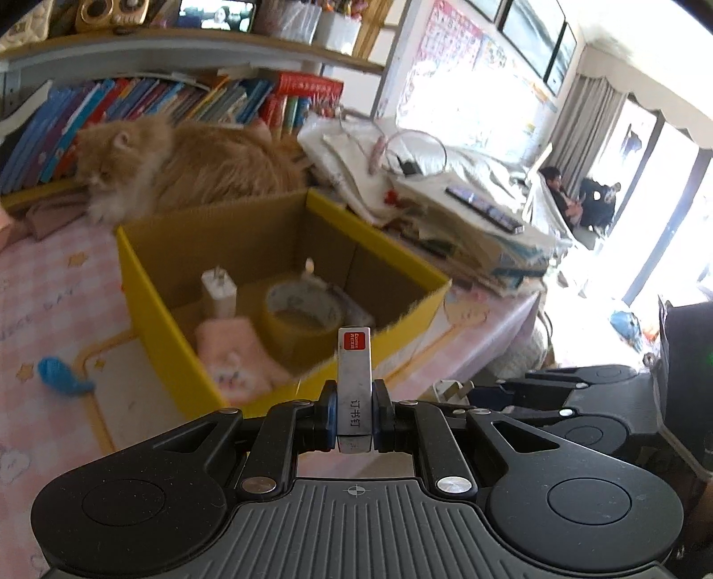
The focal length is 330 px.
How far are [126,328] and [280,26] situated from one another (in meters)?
0.613

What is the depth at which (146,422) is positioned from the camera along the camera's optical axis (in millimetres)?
231

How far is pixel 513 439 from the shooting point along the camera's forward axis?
7.8cm

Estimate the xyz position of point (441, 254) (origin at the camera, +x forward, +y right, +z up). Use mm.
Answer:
(617, 158, 101)

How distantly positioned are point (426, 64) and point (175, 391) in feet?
5.039

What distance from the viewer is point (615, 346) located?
2.234 m

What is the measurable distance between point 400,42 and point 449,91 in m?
0.860

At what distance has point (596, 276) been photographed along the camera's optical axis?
119.37 inches

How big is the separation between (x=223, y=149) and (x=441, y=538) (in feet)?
1.700

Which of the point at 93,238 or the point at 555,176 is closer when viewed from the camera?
the point at 93,238

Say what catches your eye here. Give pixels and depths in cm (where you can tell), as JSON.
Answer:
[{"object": "small white staple box", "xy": [354, 378], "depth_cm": 13.2}, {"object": "white charger", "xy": [218, 291], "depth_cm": 30.6}, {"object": "yellow cardboard box", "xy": [169, 320], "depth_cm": 17.7}, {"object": "pink cloth", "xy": [236, 356], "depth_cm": 29.5}, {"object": "blue toy", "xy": [60, 374]}, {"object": "pink table mat", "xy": [53, 289]}]

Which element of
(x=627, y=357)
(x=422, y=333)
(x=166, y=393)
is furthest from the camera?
(x=627, y=357)

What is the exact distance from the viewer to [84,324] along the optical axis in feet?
0.907

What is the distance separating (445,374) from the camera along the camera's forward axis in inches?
14.99

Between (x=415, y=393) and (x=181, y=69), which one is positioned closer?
(x=415, y=393)

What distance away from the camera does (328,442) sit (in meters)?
0.093

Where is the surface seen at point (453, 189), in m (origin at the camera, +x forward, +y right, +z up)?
(0.612, 0.187, 0.232)

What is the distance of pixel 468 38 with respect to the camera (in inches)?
46.51
